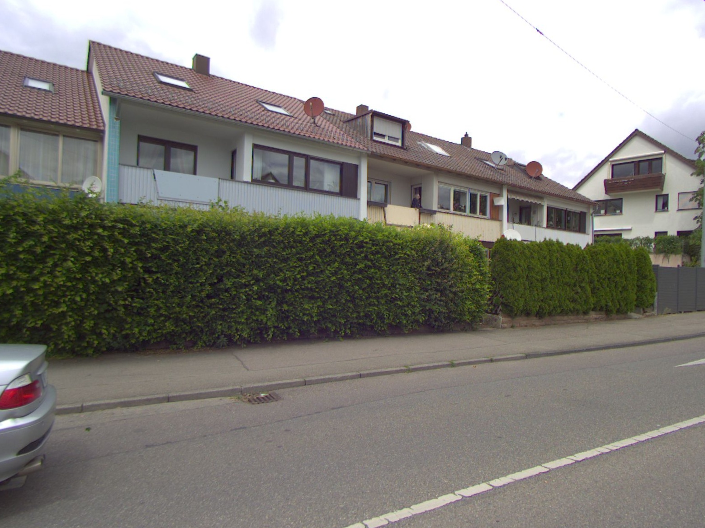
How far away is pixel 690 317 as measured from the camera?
50.5ft

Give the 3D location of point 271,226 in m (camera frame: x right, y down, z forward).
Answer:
(-1.73, -0.76, 9.47)

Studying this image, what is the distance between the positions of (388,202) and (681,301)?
42.9 ft

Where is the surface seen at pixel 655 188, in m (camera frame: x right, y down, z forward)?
(22.84, -5.47, 33.97)

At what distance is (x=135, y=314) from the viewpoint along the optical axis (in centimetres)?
836

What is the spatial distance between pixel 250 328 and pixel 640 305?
15.0m

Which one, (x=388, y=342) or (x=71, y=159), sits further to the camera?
(x=71, y=159)

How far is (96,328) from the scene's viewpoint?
27.1 feet

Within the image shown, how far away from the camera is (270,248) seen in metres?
9.42

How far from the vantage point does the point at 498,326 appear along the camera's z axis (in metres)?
12.0

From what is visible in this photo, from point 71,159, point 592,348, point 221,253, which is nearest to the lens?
point 221,253

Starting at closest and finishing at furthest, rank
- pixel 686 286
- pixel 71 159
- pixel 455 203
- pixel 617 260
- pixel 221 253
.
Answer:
1. pixel 221 253
2. pixel 71 159
3. pixel 617 260
4. pixel 686 286
5. pixel 455 203

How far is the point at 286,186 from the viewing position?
16133 millimetres

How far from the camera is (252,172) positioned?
52.7 ft

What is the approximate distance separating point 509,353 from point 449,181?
44.2 ft

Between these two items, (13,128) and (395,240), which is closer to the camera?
(395,240)

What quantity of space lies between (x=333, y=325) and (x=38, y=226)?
19.9 feet

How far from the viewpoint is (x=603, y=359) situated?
28.0 feet

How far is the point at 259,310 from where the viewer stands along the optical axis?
9265mm

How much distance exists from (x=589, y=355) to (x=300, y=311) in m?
5.92

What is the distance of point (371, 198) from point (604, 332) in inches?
377

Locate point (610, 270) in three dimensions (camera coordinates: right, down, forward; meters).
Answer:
(9.00, 0.22, 15.67)

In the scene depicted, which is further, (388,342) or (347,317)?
(347,317)
